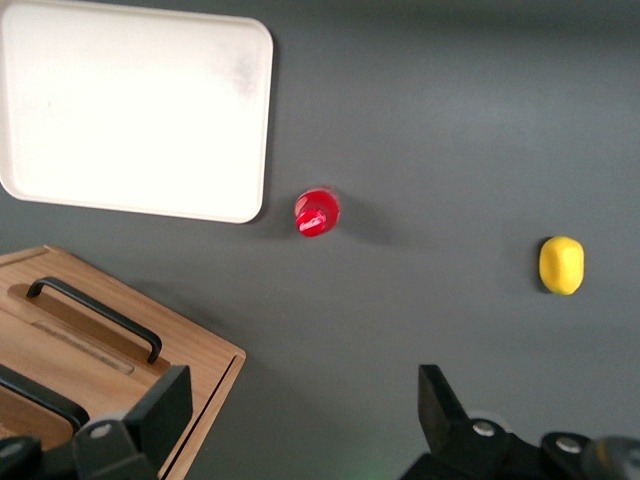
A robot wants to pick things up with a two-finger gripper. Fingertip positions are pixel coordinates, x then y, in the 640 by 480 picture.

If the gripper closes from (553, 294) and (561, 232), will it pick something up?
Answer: Yes

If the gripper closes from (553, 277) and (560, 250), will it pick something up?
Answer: No

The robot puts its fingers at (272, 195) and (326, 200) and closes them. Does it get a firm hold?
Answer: No

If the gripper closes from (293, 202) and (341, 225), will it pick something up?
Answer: Yes

